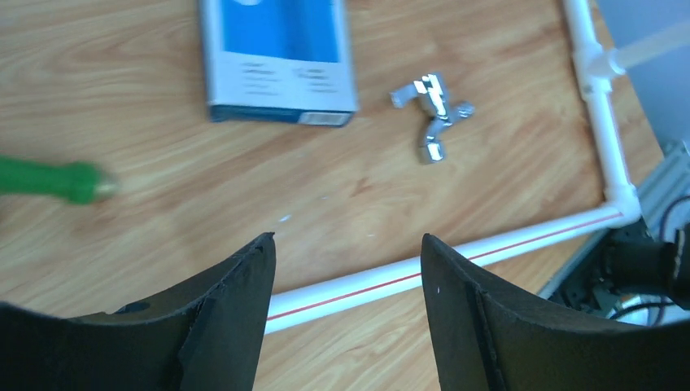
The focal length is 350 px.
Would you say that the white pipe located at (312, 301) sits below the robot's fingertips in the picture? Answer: Yes.
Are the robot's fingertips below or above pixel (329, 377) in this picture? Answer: The robot's fingertips appear above pixel (329, 377) in the picture.
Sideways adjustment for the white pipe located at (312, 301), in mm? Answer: Probably 28 millimetres left.
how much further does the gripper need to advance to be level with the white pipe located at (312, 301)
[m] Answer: 0.027 metres forward.
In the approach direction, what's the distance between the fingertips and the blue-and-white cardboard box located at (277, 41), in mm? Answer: About 181 millimetres along the axis.
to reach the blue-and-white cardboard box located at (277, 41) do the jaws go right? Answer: No.
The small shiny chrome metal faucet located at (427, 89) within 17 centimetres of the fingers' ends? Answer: No.
